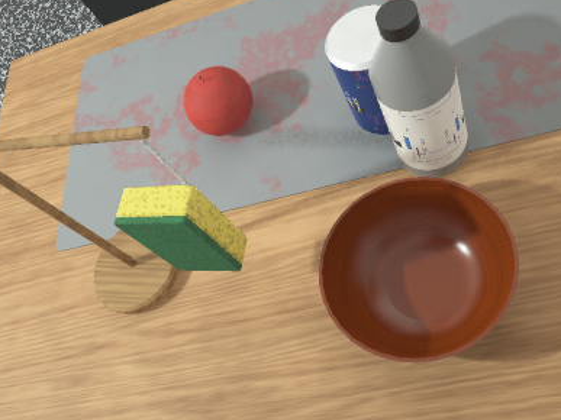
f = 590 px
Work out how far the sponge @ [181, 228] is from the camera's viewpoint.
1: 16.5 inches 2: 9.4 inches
1
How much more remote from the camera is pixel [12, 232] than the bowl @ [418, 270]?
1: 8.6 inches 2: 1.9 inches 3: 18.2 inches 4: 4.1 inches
1
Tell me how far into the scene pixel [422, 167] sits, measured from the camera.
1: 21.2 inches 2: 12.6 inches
1
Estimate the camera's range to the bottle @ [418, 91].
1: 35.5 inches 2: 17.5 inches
2
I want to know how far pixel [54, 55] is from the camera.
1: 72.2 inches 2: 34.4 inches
2
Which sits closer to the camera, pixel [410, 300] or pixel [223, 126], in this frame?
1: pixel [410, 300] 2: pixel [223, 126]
1
